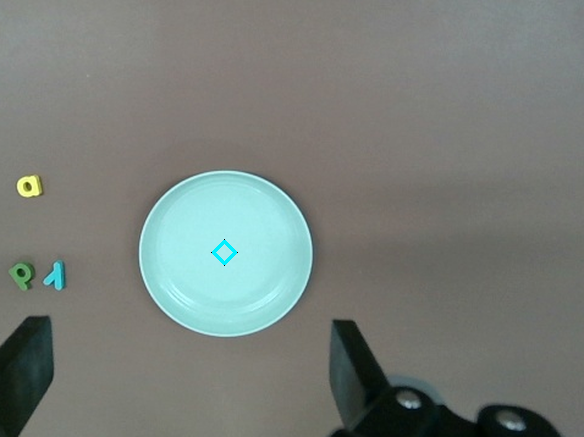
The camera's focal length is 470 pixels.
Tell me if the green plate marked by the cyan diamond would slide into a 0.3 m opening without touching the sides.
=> Yes
